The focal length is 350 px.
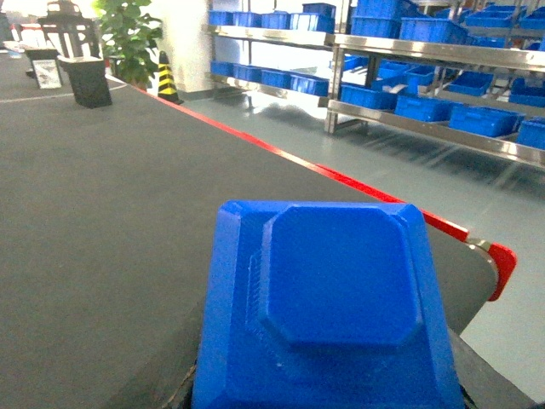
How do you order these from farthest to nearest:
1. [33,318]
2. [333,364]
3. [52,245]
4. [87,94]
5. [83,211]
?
[87,94], [83,211], [52,245], [33,318], [333,364]

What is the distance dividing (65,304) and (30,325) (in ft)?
0.12

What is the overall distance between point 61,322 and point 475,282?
494 millimetres

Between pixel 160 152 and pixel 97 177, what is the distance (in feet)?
0.53

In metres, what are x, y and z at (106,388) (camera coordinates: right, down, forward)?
(-0.151, 0.151, 0.295)

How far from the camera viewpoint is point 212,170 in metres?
0.70

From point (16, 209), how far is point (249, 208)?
0.63 meters

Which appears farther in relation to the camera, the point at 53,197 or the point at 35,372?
the point at 53,197

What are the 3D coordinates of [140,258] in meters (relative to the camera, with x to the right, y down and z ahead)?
(-0.184, 0.060, 0.450)

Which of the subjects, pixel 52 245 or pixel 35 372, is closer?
pixel 35 372

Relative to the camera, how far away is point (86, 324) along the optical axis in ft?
1.16

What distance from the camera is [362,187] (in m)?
0.66

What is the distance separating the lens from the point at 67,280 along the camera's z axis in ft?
1.34

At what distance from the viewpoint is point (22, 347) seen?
0.33m

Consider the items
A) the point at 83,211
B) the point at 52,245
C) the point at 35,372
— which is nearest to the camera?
the point at 35,372

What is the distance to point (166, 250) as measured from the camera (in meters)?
0.47

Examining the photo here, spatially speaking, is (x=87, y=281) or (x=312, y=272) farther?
(x=87, y=281)

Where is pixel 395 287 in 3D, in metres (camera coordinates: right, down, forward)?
(0.022, 0.014, 0.065)

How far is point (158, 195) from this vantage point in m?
0.61

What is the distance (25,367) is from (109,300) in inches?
3.68

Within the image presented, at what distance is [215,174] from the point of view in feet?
2.27

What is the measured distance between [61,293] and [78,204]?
222mm

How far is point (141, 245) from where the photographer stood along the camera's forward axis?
475 millimetres
